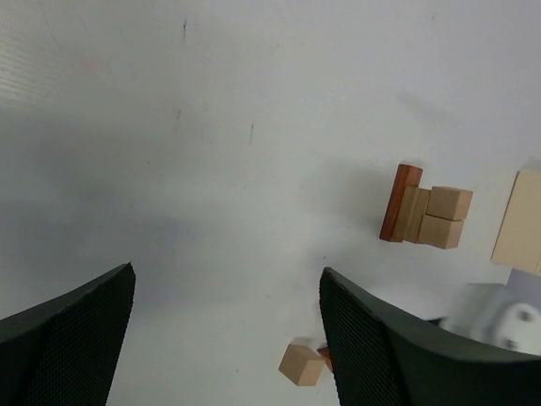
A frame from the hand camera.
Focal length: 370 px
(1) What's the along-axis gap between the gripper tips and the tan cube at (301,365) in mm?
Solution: 48 millimetres.
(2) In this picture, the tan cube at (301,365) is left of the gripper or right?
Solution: Right.
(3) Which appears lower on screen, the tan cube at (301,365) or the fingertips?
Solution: The tan cube at (301,365).
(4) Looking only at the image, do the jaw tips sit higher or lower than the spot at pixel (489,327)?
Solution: Higher.
